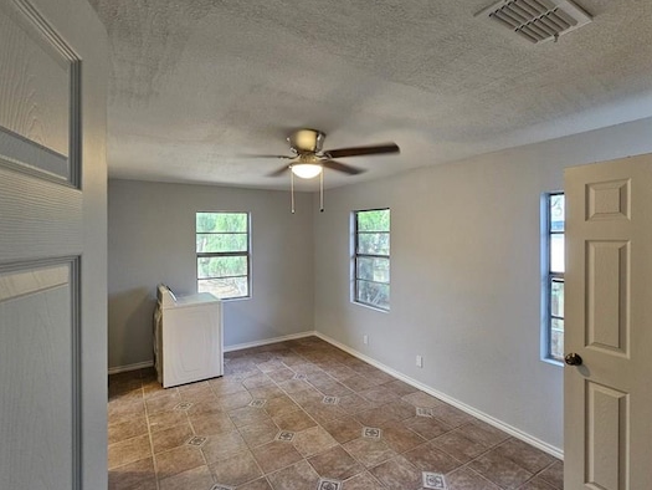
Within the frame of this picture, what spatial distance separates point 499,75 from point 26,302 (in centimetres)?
178

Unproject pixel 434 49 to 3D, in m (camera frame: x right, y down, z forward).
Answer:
(0.41, -0.75, 1.24)

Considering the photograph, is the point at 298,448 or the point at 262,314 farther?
the point at 262,314

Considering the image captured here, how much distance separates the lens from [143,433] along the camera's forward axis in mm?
2570

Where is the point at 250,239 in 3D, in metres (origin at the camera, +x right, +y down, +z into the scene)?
(-1.12, -0.08, 4.70)

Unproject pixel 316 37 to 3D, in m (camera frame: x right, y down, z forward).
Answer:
(-0.04, -0.75, 1.16)

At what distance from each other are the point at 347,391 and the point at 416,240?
67.7 inches

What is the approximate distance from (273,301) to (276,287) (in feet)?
0.68

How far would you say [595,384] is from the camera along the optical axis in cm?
173

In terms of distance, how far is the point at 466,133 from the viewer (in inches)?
88.3

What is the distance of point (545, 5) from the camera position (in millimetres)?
1011

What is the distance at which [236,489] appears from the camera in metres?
1.99

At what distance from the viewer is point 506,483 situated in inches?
82.3

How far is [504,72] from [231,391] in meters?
3.44

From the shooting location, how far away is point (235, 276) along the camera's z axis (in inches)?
183

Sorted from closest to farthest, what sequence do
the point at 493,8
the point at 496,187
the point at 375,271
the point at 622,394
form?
the point at 493,8 → the point at 622,394 → the point at 496,187 → the point at 375,271

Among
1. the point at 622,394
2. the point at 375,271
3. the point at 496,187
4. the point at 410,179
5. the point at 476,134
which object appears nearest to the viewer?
the point at 622,394

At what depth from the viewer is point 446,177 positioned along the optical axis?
3099 millimetres

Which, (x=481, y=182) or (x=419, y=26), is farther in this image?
(x=481, y=182)

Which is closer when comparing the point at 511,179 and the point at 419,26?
the point at 419,26

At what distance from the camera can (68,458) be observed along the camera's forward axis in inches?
23.2

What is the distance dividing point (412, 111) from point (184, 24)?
1.24 metres

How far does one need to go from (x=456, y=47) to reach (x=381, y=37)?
306mm
